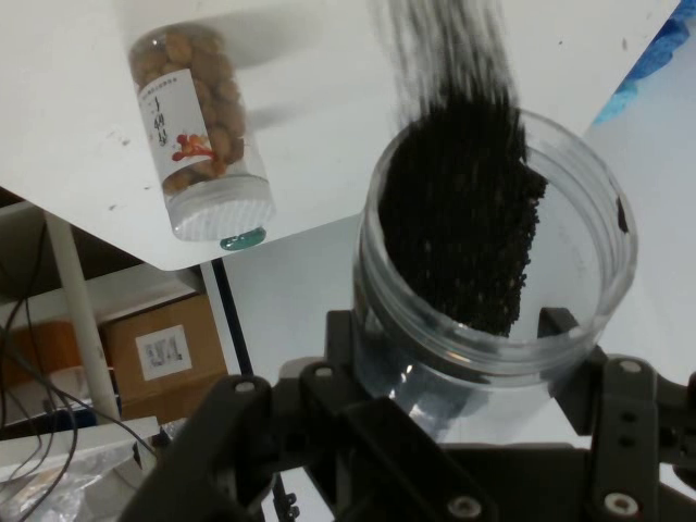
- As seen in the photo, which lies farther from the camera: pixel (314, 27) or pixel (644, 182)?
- Pixel (644, 182) is the more distant one.
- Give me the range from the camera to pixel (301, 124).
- Estimated at 58.8 centimeters.
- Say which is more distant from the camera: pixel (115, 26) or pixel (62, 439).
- Pixel (62, 439) is the farther one.
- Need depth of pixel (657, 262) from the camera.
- About 100.6 centimeters from the camera.
